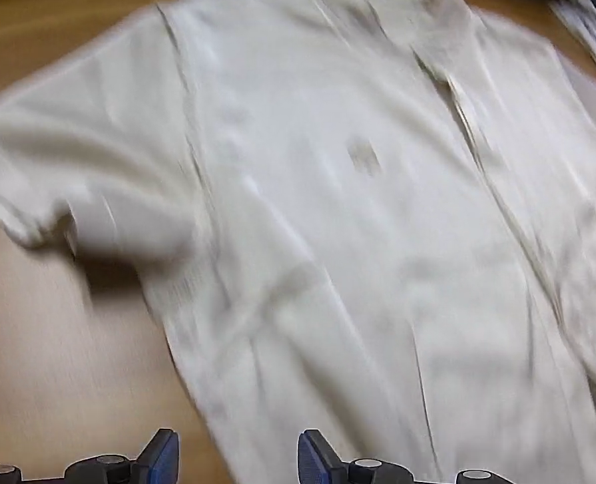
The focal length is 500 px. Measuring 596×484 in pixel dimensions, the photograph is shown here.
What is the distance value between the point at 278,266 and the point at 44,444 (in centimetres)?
13.8

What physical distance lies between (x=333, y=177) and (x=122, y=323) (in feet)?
0.493

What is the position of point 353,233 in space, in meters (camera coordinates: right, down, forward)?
(0.031, -0.005, 0.277)

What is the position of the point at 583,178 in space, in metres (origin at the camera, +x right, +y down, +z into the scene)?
(0.251, -0.063, 0.385)

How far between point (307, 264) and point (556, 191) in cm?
23.5

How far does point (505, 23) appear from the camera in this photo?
1.529 ft

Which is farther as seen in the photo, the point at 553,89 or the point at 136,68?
the point at 553,89

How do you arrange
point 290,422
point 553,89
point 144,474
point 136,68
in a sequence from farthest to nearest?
point 553,89
point 136,68
point 290,422
point 144,474

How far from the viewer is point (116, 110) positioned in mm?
263

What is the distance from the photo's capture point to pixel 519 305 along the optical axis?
0.283 meters

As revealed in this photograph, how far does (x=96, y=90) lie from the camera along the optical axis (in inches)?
10.44

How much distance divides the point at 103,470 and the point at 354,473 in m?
0.053

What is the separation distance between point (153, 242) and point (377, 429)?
0.132 metres

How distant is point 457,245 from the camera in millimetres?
294

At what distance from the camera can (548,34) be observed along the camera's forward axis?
21.18 inches

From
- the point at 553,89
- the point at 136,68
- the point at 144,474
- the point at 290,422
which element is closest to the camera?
the point at 144,474

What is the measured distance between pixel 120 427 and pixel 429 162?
0.250 metres

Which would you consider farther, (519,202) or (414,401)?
(519,202)

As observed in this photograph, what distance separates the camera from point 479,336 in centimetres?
26.2

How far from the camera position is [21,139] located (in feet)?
0.750

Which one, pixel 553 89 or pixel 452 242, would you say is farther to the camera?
pixel 553 89

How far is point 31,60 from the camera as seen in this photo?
271 mm

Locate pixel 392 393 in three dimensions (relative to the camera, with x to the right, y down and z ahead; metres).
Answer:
(0.046, 0.071, 0.228)
